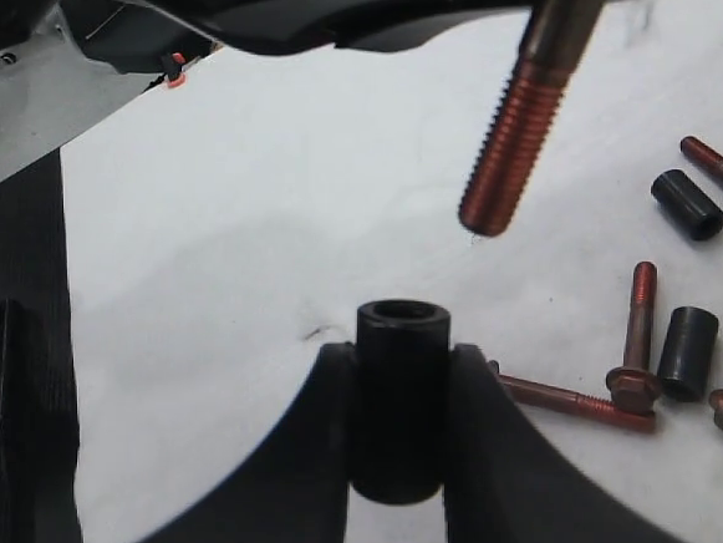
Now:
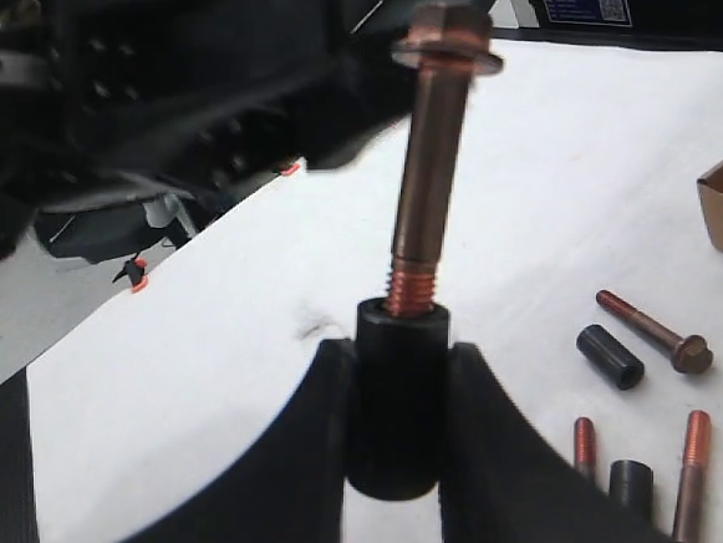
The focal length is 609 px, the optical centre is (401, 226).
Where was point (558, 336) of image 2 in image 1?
[630, 179]
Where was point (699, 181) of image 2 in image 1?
out of view
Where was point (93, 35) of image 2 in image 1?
out of view
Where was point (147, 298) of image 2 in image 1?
[183, 95]
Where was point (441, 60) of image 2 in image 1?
moved
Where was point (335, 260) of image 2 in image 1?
[387, 78]
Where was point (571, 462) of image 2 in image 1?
[627, 304]
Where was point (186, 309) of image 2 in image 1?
[223, 110]
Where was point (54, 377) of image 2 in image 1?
[87, 162]
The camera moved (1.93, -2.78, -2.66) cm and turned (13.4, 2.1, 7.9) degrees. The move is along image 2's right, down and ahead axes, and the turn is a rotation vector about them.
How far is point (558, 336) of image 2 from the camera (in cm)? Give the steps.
Same point in image 1: (630, 179)
Lens distortion: small
With the camera's turn undone = (630, 179) rotated by (-13.4, -2.1, -7.9) degrees = (607, 292)
Disparity in x = 607 − 558 = 49 px
Pixels from centre = 607 − 401 = 206 px
Depth = (focal length × move right − pixels from centre × move ahead) ÷ disparity = (609 × 1.93 − 206 × (-2.66)) ÷ 49 = (1175.37 − (-547.96)) ÷ 49 = 1723.33 ÷ 49 = 35.2 cm
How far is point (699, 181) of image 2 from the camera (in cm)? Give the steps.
Same point in image 1: out of view, so can't triangulate
Depth ≈ 32.7 cm
